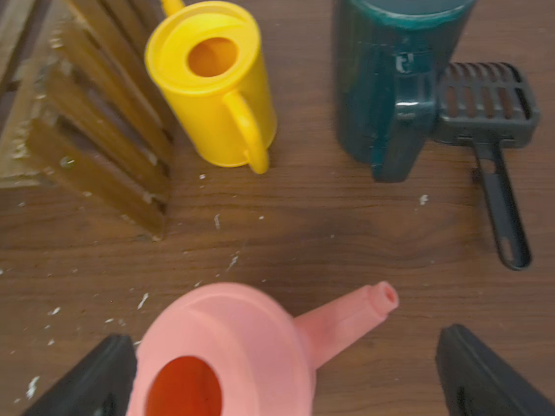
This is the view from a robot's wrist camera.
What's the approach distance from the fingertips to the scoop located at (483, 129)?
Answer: 221 millimetres
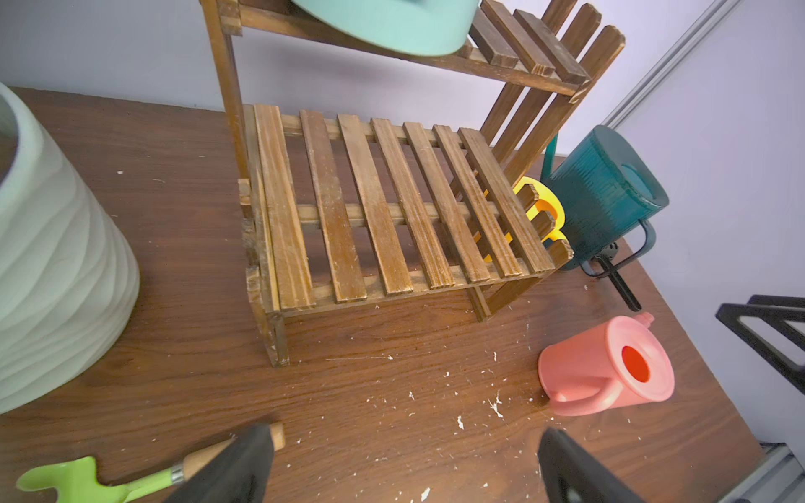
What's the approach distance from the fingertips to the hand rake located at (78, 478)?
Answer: 69 millimetres
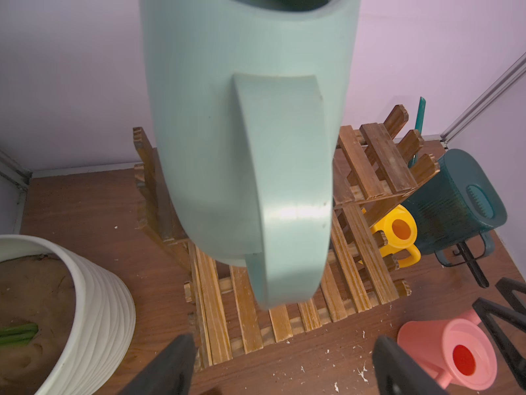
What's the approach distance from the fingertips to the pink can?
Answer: 168 millimetres
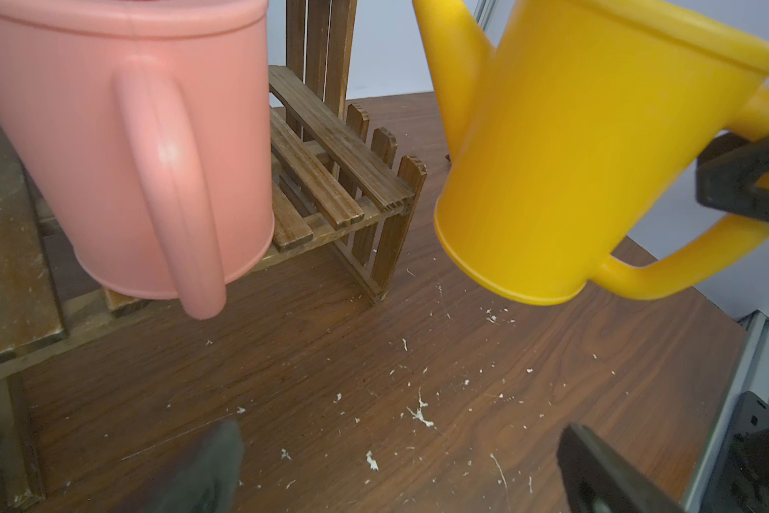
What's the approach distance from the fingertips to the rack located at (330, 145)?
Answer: 218 millimetres
